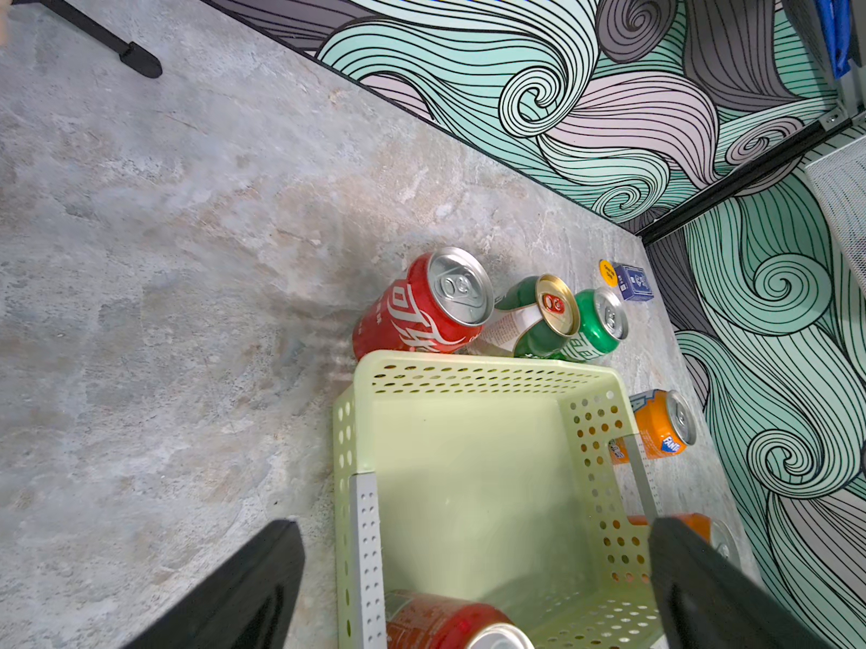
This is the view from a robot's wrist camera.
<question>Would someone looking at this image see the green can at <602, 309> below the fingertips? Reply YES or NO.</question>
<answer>NO</answer>
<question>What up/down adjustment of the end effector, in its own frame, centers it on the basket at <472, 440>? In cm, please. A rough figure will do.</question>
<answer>15 centimetres down</answer>
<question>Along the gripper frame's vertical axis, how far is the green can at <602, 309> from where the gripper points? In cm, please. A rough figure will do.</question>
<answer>5 centimetres down</answer>
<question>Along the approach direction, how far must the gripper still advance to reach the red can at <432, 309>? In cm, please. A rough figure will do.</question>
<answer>14 centimetres</answer>
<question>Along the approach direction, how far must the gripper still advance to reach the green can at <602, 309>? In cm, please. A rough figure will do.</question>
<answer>26 centimetres</answer>
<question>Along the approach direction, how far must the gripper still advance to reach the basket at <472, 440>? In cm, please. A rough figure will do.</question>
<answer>20 centimetres</answer>
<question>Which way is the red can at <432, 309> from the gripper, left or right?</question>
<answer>left</answer>
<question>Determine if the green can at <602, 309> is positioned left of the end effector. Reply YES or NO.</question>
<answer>NO</answer>
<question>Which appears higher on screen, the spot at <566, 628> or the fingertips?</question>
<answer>the fingertips</answer>
